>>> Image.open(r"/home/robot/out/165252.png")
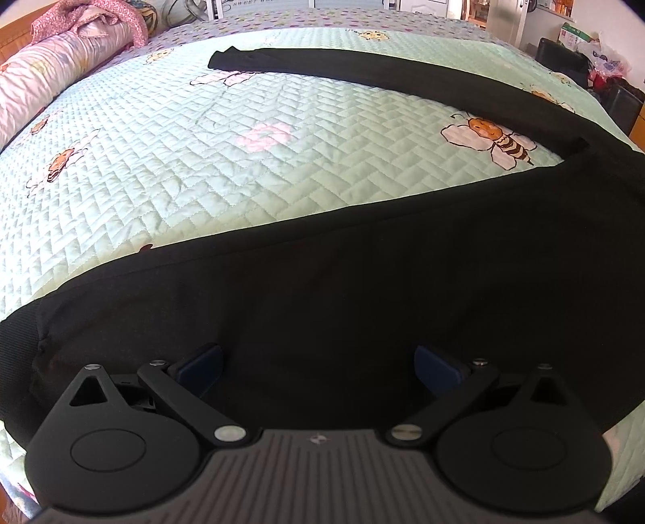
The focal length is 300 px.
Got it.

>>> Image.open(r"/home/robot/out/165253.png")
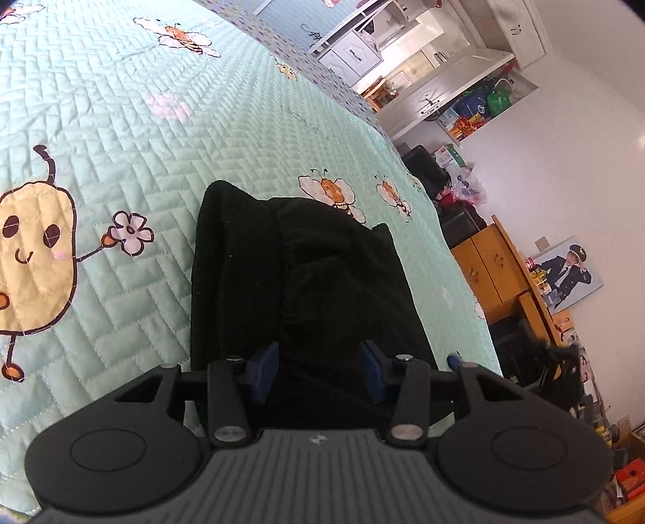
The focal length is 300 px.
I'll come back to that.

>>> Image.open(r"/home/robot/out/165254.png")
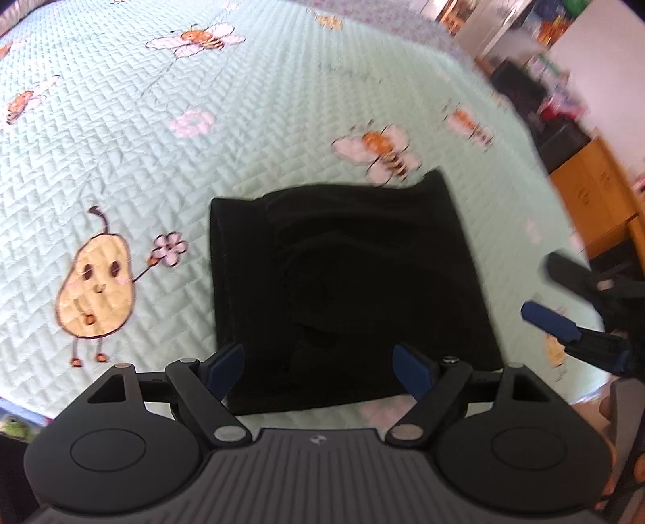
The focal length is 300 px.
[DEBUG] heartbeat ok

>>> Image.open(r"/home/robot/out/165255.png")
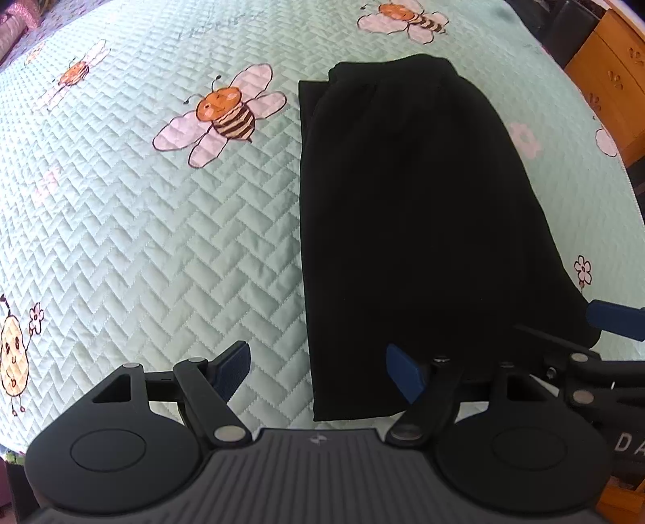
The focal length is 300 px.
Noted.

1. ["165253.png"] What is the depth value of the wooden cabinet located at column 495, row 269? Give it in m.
1.259
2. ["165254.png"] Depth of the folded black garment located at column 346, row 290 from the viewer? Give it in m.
0.220
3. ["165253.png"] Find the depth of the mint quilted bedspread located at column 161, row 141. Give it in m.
0.204
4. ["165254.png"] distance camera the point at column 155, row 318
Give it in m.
0.201
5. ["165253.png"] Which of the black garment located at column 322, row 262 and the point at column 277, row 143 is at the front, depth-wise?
black garment located at column 322, row 262
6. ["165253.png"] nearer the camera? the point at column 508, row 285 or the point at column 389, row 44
point at column 508, row 285
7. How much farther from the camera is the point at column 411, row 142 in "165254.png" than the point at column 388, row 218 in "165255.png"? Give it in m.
0.216
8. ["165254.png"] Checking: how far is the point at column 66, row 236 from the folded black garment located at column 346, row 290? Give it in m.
0.248
